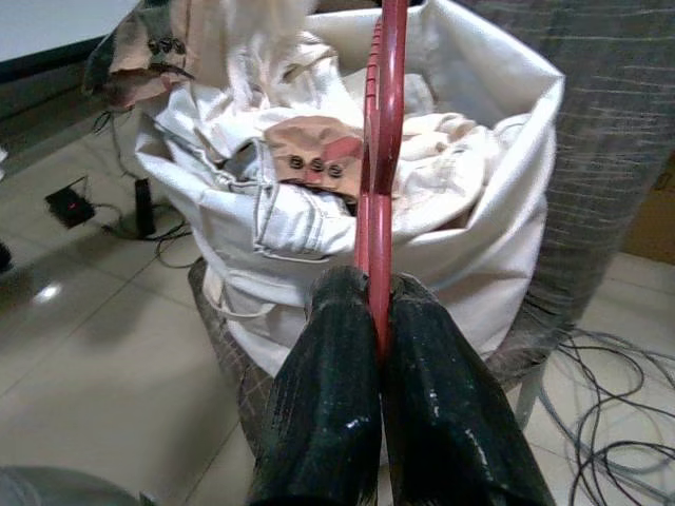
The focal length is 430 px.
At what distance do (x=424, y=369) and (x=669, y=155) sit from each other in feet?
1.69

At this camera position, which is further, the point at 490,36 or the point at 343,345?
the point at 490,36

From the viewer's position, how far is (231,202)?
0.33 meters

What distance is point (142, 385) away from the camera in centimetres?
99.1

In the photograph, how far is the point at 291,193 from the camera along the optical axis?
0.27 m

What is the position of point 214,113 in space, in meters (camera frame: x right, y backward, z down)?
(-0.109, -0.376, -0.122)

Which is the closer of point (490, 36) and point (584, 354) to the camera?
point (490, 36)

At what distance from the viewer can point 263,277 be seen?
397mm

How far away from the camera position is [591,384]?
0.92 m

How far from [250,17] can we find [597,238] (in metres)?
0.45

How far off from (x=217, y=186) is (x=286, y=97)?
16.6 cm

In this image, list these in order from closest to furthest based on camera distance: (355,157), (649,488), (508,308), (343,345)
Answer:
(343,345) → (355,157) → (508,308) → (649,488)

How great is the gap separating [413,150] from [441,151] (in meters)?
0.03

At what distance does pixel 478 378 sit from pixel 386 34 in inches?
2.58

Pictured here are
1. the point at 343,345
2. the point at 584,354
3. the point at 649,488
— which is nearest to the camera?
the point at 343,345

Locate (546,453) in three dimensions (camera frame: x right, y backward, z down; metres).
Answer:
(0.415, -0.834, 0.401)

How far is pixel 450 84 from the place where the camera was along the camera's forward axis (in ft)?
1.53

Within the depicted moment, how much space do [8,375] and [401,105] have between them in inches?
52.32

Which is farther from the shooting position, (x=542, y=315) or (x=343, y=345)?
(x=542, y=315)

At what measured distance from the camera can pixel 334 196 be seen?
1.009 ft

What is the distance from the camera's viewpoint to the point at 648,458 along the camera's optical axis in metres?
0.81

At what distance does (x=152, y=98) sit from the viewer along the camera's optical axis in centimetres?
39.4

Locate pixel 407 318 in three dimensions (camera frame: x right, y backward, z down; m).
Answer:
(0.012, -0.073, 0.012)
